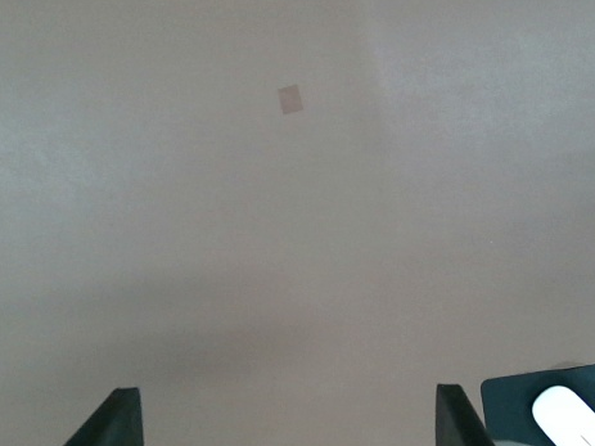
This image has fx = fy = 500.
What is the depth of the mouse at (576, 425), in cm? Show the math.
Actual size ≈ 5.9 cm
Edges: (555, 445), (593, 410)
Apparent size = √((593 − 555)² + (445 − 410)²) = 52 px
Depth = focal length × actual size / apparent size = 500 × 5.9 / 52 = 56.7 cm
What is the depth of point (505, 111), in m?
0.564
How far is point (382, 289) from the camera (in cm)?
58.0
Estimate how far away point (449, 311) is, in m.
0.580
